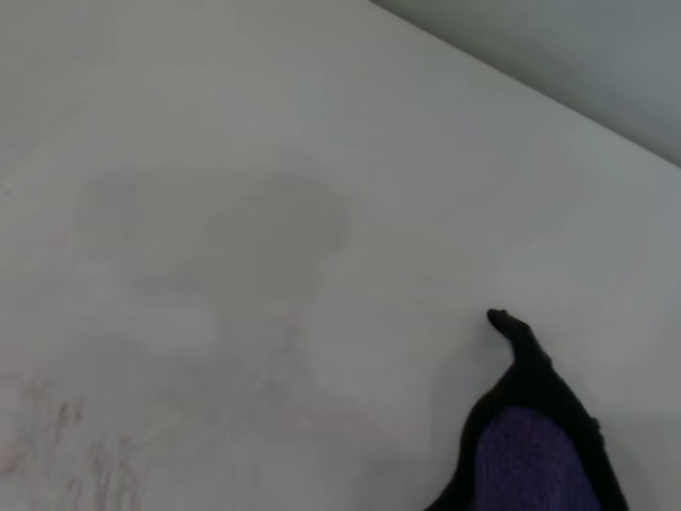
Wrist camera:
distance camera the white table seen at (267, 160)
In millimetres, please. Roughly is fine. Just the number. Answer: 308
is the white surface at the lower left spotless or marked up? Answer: marked with reddish streaks
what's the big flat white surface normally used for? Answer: putting things on
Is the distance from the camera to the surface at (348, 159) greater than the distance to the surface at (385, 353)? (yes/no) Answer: yes
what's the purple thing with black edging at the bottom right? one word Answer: cloth
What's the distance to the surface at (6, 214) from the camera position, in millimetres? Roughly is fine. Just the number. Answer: 283
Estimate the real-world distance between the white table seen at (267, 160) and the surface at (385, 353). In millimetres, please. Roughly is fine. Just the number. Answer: 110
